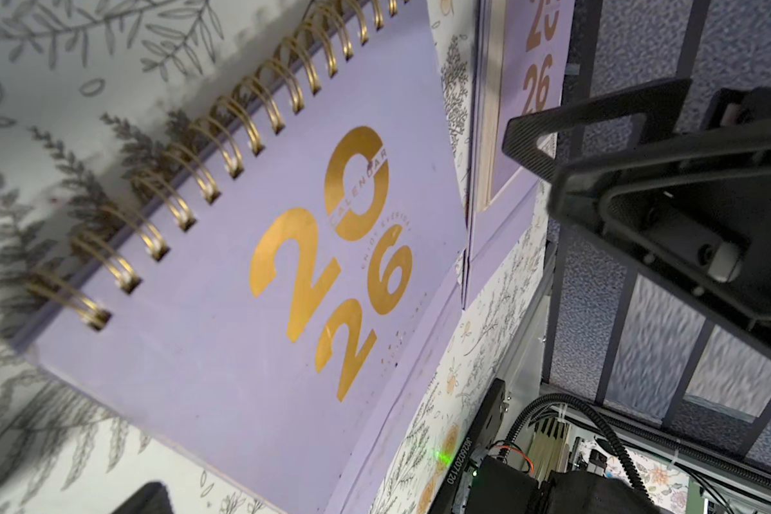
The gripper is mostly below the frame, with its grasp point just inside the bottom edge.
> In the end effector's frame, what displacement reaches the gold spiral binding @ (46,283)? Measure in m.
0.07 metres left; 0.04 metres up; 0.01 metres forward
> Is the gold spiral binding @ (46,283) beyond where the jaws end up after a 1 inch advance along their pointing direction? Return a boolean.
False
